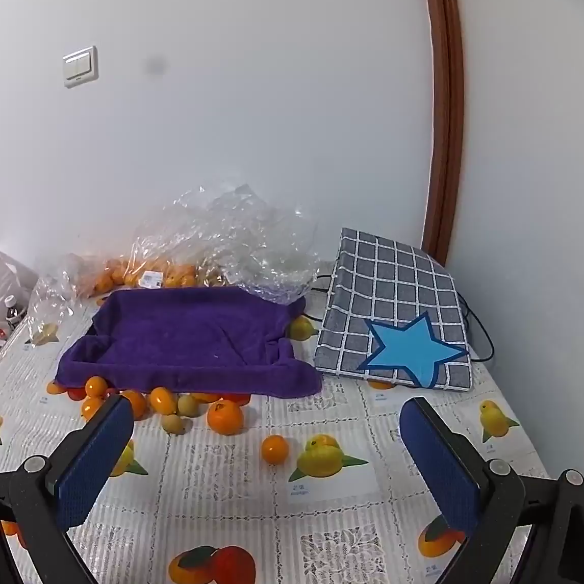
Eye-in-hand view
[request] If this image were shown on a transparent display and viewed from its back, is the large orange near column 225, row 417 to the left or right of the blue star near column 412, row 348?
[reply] right
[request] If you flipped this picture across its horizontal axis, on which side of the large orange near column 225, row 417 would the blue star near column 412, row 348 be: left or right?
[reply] right
